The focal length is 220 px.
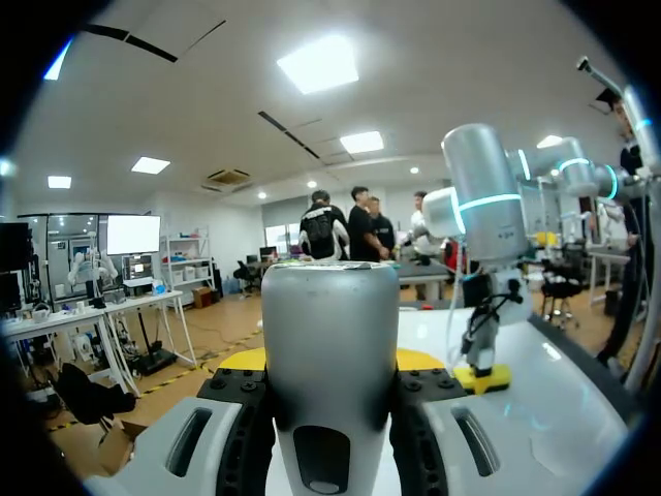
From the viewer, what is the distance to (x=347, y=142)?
3069mm

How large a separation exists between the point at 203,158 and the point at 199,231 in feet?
6.954

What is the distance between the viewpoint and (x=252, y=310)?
141.00 inches

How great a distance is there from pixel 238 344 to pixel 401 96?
11.165 feet

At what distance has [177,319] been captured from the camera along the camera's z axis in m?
2.898

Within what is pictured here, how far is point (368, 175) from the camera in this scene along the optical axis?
4.435 meters

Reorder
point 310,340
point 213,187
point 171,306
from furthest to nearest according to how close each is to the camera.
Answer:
point 213,187 → point 171,306 → point 310,340

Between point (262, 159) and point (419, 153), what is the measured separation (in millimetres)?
2841

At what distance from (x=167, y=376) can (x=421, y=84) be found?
3.824m

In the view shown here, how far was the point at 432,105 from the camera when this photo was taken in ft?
6.767

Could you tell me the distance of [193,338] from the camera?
2240mm

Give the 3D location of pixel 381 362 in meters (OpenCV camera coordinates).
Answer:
(0.016, 0.038, 0.070)

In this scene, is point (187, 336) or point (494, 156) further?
point (187, 336)

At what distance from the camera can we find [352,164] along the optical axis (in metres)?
3.922

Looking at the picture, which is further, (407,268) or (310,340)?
(407,268)

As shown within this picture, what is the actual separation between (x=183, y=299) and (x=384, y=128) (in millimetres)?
4799

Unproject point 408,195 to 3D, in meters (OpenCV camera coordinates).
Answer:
(1.676, -1.378, 4.725)

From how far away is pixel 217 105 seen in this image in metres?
1.671

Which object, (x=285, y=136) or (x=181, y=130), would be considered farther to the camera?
(x=285, y=136)

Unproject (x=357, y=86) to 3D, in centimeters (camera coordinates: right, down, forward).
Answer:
(23.1, -176.9, 177.7)

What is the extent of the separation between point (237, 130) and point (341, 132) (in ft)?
4.791

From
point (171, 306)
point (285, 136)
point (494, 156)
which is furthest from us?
point (171, 306)

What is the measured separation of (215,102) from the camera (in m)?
1.613
